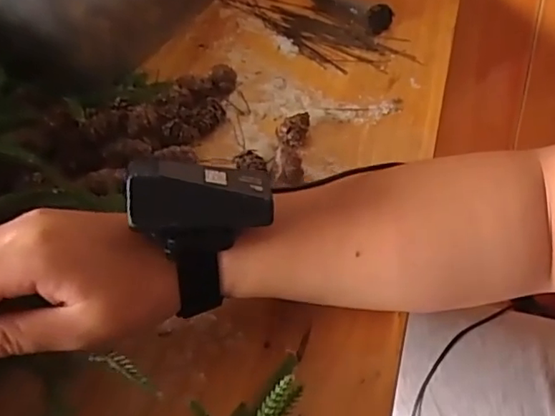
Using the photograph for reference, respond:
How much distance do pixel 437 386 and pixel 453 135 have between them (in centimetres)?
63.3

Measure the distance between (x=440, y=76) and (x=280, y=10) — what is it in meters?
0.216

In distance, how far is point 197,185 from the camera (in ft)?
0.935

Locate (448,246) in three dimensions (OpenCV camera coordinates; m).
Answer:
(0.101, 0.023, 0.322)

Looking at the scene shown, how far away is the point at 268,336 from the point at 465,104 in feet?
2.672

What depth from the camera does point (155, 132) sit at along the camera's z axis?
18.84 inches

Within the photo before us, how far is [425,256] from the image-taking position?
32.0cm

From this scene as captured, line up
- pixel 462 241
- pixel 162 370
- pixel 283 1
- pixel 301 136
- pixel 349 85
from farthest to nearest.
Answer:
pixel 283 1
pixel 349 85
pixel 301 136
pixel 162 370
pixel 462 241

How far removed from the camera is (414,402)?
1.950ft

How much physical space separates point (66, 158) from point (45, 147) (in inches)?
0.79

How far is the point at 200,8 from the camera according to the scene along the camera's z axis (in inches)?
26.11

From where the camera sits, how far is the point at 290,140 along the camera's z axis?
459 mm

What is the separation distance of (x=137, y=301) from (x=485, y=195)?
205mm

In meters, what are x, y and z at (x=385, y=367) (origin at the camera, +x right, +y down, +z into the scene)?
(0.066, 0.094, 0.337)

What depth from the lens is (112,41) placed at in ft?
1.757

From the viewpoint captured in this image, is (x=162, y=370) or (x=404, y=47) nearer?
(x=162, y=370)

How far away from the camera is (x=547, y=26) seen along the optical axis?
0.656 m

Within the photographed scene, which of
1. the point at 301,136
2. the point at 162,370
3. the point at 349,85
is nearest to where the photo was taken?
the point at 162,370

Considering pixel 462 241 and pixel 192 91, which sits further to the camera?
pixel 192 91

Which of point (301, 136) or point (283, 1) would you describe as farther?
point (283, 1)

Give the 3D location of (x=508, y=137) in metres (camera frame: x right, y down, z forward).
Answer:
(0.471, -0.143, 1.079)

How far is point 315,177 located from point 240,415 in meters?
0.186

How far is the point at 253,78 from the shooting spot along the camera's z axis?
54.4 centimetres
